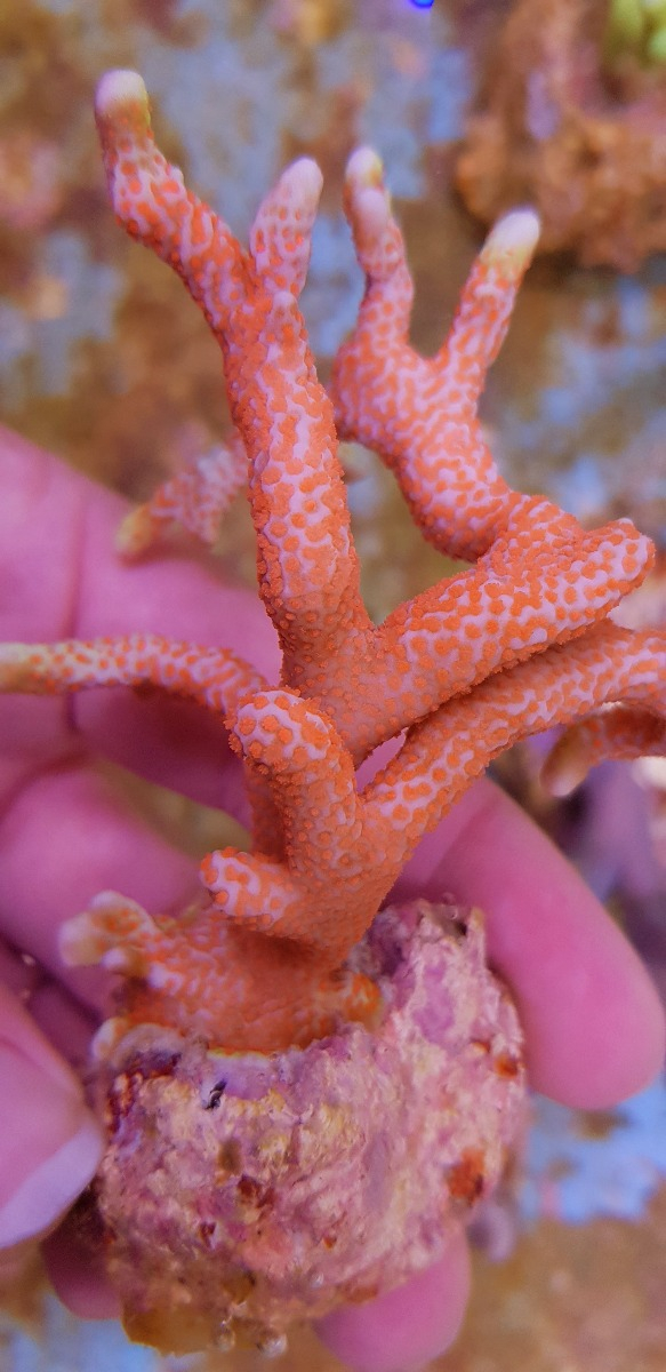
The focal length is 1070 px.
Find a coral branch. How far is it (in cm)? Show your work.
Location: (253, 364)
Edge pixels: (125, 71), (343, 631)
Size in pixels = √((343 - 125)² + (631 - 71)²) = 601 px
Physical size ≈ 5.5 cm
Depth = focal length · physical size / size in pixels = 1070 · 5.5 / 601 = 9.8 cm
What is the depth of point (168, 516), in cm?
14.5
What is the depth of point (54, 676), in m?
0.13
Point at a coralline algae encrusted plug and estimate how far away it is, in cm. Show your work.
Location: (313, 1145)
Edge pixels: (119, 1289), (510, 1000)
Size in pixels = √((510 - 119)² + (1289 - 1000)²) = 486 px
Physical size ≈ 5.2 cm
Depth = focal length · physical size / size in pixels = 1070 · 5.2 / 486 = 11.4 cm
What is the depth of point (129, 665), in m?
0.13
